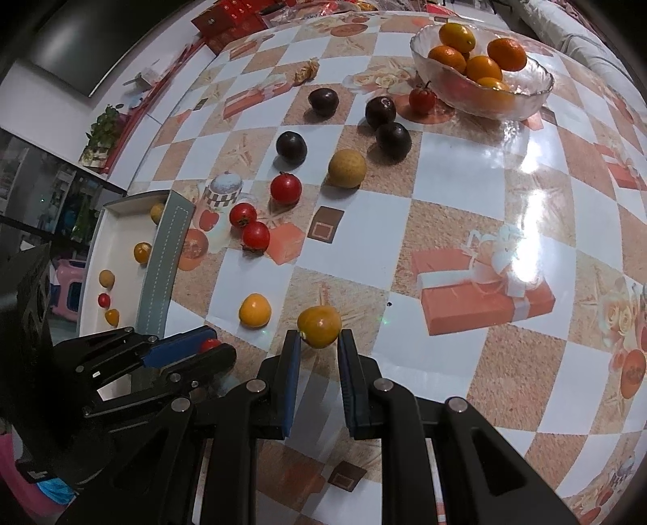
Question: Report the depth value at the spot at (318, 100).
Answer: 17.4 cm.

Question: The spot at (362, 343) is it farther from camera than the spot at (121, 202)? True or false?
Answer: False.

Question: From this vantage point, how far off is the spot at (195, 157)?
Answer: 24.4 cm.

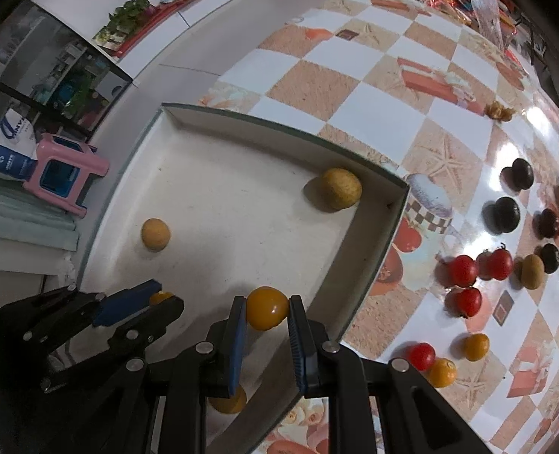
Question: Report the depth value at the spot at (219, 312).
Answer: 15.3 cm.

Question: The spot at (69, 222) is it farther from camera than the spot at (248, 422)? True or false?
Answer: True.

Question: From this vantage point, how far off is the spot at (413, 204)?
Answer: 14.6 cm.

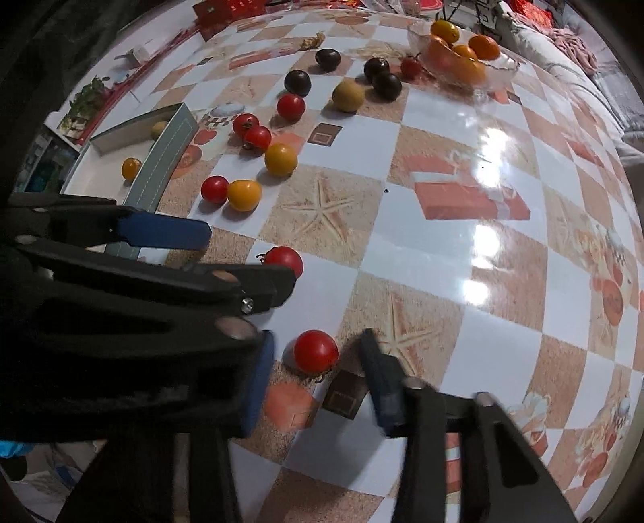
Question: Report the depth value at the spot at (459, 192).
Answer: 13.9 cm.

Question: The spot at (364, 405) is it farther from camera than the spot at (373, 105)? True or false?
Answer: False.

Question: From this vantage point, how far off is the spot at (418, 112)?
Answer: 16.2 cm.

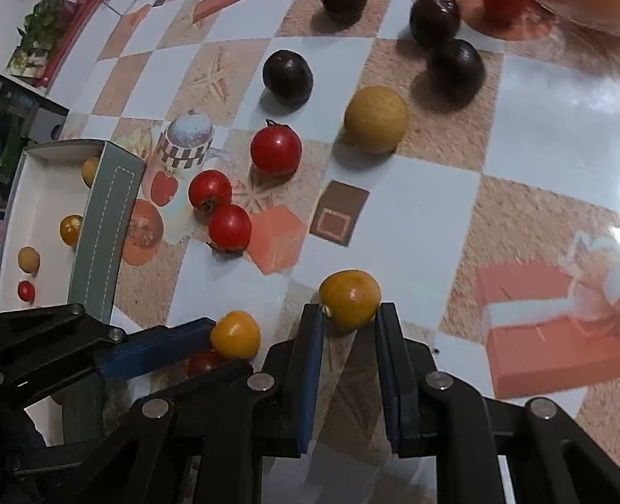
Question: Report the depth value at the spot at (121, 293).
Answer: 20.1 cm.

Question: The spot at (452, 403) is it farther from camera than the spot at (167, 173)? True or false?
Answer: False.

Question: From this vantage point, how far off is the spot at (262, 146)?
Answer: 14.4 cm.

